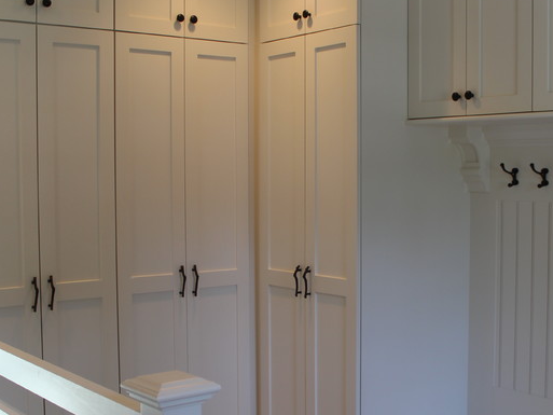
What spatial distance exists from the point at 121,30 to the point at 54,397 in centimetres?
148

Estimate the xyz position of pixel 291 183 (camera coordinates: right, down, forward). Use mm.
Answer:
(59, -91, 3253)

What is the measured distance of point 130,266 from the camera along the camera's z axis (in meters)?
3.14

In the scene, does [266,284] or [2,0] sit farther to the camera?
[266,284]

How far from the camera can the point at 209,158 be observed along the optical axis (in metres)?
3.30

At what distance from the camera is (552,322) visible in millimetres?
3027

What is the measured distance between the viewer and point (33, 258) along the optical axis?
9.67 feet

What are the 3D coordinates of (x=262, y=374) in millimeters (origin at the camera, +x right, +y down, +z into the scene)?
(-57, 681, 3432)

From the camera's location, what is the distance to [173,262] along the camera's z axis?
3.24m

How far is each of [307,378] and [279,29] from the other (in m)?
1.35

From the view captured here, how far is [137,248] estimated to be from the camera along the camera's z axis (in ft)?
10.4

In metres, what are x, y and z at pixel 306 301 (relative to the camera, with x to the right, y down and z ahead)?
(0.12, 0.36, 3.21)

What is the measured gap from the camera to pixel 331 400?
3.12 meters

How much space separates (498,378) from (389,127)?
3.48ft

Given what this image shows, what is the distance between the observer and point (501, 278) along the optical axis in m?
3.19

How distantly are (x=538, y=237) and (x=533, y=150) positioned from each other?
0.32 meters

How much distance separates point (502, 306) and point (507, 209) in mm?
372

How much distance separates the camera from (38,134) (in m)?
2.94

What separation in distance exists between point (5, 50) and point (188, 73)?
68 centimetres
